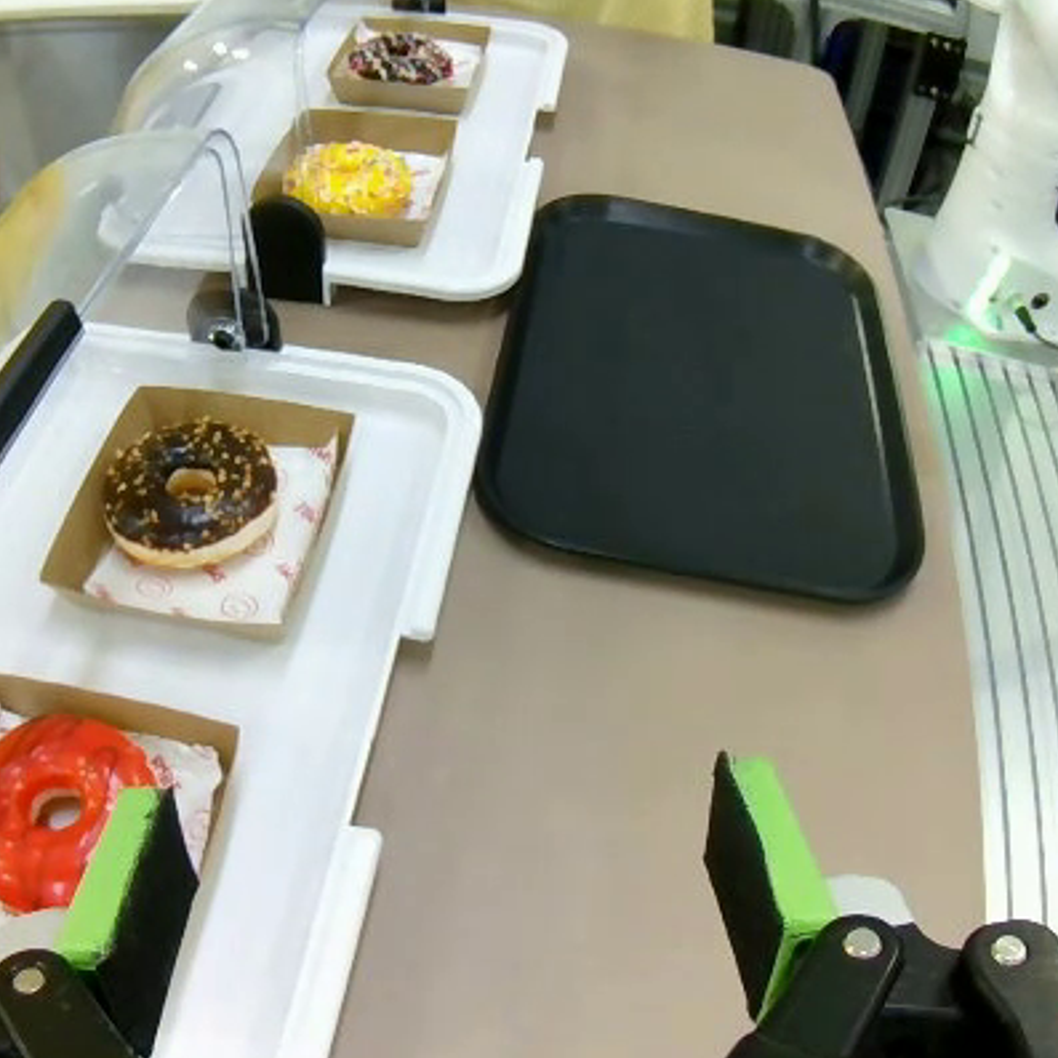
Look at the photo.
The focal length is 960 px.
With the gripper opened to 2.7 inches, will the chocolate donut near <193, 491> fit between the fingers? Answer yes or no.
no
